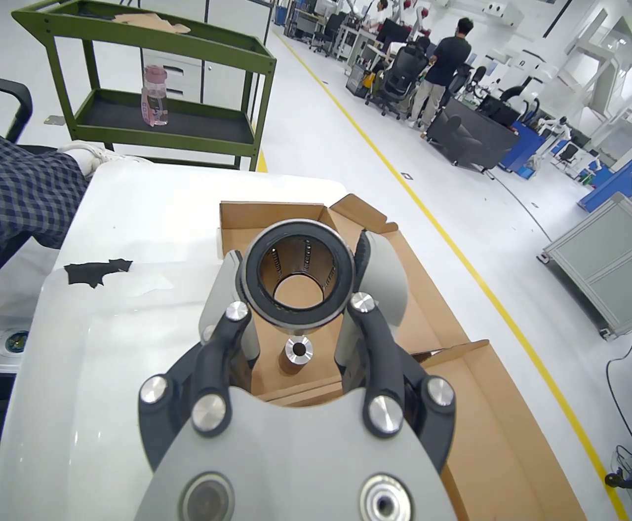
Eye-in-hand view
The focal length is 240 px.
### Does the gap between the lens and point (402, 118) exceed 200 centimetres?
Yes

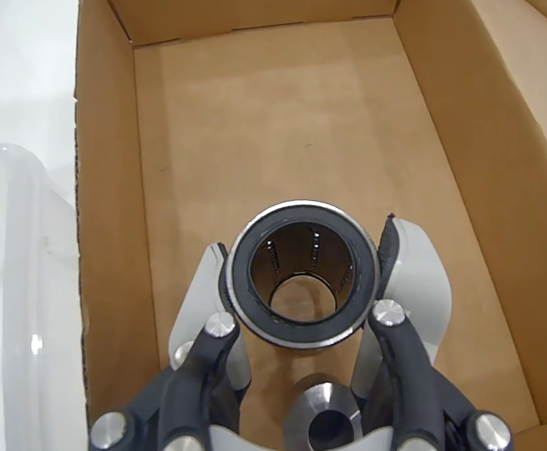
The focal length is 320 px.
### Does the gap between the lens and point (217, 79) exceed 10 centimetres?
Yes

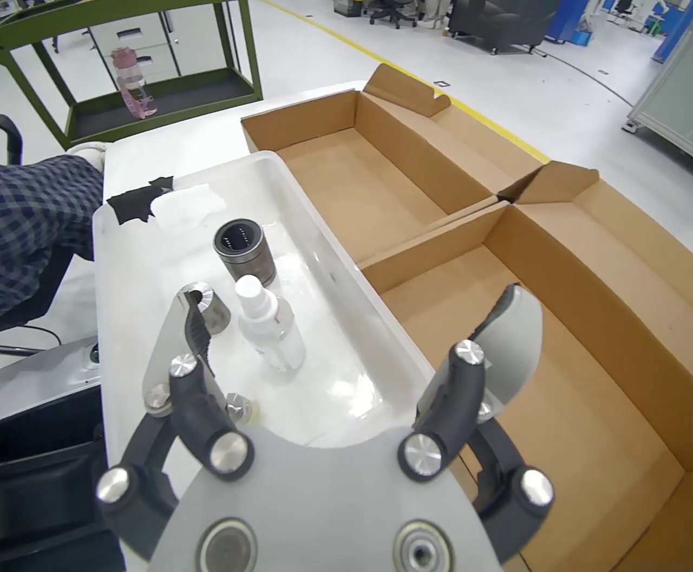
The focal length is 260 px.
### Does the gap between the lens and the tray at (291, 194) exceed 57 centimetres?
No

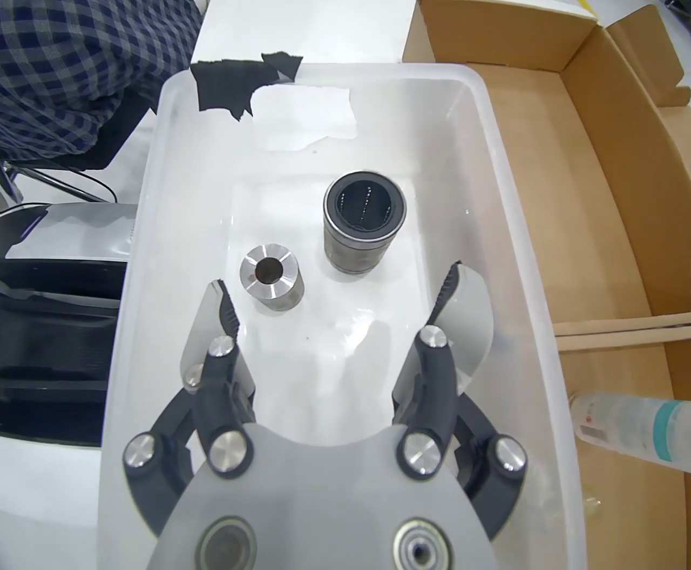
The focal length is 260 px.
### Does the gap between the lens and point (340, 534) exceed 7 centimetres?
No

